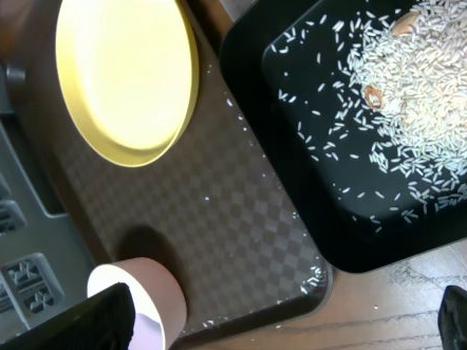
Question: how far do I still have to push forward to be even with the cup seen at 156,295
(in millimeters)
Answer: 189 millimeters.

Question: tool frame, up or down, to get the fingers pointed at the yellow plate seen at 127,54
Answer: Up.

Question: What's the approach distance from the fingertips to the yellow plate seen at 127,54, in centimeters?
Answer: 27.6 centimeters.

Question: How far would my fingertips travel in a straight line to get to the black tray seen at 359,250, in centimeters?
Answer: 16.6 centimeters.

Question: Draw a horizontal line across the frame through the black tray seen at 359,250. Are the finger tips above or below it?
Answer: Below.

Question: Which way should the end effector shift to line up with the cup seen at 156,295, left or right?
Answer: Left.

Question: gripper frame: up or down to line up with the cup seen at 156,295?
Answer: Down.

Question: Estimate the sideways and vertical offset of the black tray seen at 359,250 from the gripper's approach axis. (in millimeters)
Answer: Right: 56 millimeters, then down: 74 millimeters.

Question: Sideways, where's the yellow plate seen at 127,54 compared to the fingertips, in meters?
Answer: Left: 0.150 meters.

